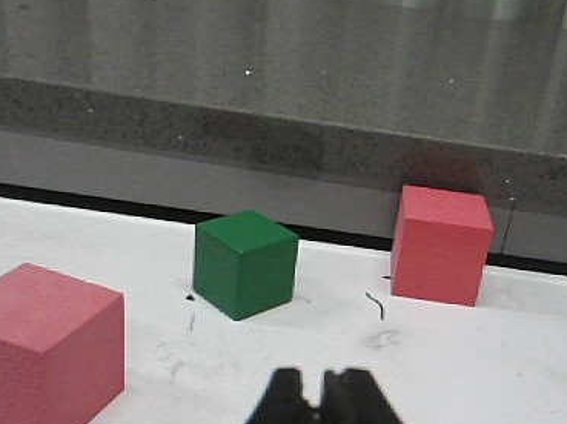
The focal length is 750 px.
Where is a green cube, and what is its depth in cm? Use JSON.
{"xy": [245, 251], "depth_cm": 45.2}
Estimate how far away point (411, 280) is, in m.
0.52
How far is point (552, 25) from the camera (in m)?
1.14
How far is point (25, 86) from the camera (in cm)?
55.4
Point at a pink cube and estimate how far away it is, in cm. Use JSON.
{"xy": [29, 347], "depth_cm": 32.3}
